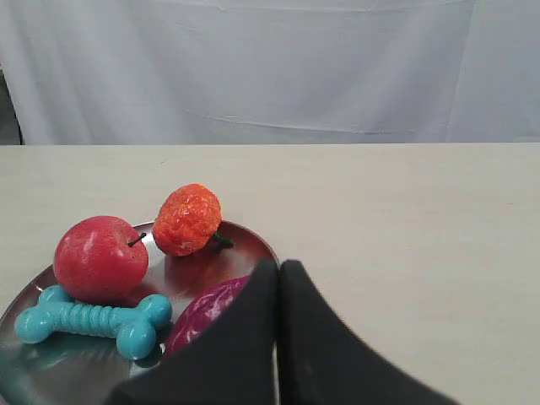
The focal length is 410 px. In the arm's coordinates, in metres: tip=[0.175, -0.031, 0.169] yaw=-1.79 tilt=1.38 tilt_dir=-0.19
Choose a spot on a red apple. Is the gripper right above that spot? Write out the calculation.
Red apple: pixel (99, 257)
Where the gripper would land: below the picture
Gap right in the picture ≈ -0.174 m
Gap up in the picture ≈ 0.203 m
Picture right, in the arm's axes = (cos(yaw), sin(yaw)) = (cos(-1.79), sin(-1.79)) = (-0.217, -0.976)
Picture up, in the arm's axes = (-sin(yaw), cos(yaw)) = (0.976, -0.217)
Move = gap right * picture right + gap up * picture up = -0.174 * (-0.217, -0.976) + 0.203 * (0.976, -0.217) = (0.236, 0.126) m
Goal = tip + move = (0.175, -0.031) + (0.236, 0.126) = (0.411, 0.095) m
Distance to move = sqrt(0.236^2 + 0.126^2) = 0.268 m
Lined up (within 0.02 m)? 0.268 >= 0.02, so no
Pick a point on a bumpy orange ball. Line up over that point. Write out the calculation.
Bumpy orange ball: pixel (187, 219)
Where the gripper would land: below the picture
Gap right in the picture ≈ -0.106 m
Gap up in the picture ≈ 0.259 m
Picture right, in the arm's axes = (cos(yaw), sin(yaw)) = (cos(-1.79), sin(-1.79)) = (-0.217, -0.976)
Picture up, in the arm's axes = (-sin(yaw), cos(yaw)) = (0.976, -0.217)
Move = gap right * picture right + gap up * picture up = -0.106 * (-0.217, -0.976) + 0.259 * (0.976, -0.217) = (0.276, 0.047) m
Goal = tip + move = (0.175, -0.031) + (0.276, 0.047) = (0.451, 0.016) m
Distance to move = sqrt(0.276^2 + 0.047^2) = 0.280 m
Lined up before moving (within 0.02 m)? 0.280 >= 0.02, so no
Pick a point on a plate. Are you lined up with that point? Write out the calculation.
Plate: pixel (190, 272)
Where the gripper would land: below the picture
Gap right in the picture ≈ -0.113 m
Gap up in the picture ≈ 0.240 m
Picture right, in the arm's axes = (cos(yaw), sin(yaw)) = (cos(-1.79), sin(-1.79)) = (-0.217, -0.976)
Picture up, in the arm's axes = (-sin(yaw), cos(yaw)) = (0.976, -0.217)
Move = gap right * picture right + gap up * picture up = -0.113 * (-0.217, -0.976) + 0.240 * (0.976, -0.217) = (0.259, 0.058) m
Goal = tip + move = (0.175, -0.031) + (0.259, 0.058) = (0.434, 0.027) m
Distance to move = sqrt(0.259^2 + 0.058^2) = 0.265 m
Lined up (within 0.02 m)? 0.265 >= 0.02, so no
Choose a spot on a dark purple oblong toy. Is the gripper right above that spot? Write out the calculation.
Dark purple oblong toy: pixel (207, 308)
Where the gripper would land: below the picture
Gap right in the picture ≈ -0.076 m
Gap up in the picture ≈ 0.154 m
Picture right, in the arm's axes = (cos(yaw), sin(yaw)) = (cos(-1.79), sin(-1.79)) = (-0.217, -0.976)
Picture up, in the arm's axes = (-sin(yaw), cos(yaw)) = (0.976, -0.217)
Move = gap right * picture right + gap up * picture up = -0.076 * (-0.217, -0.976) + 0.154 * (0.976, -0.217) = (0.167, 0.041) m
Goal = tip + move = (0.175, -0.031) + (0.167, 0.041) = (0.342, 0.010) m
Distance to move = sqrt(0.167^2 + 0.041^2) = 0.172 m
Lined up (within 0.02 m)? 0.172 >= 0.02, so no
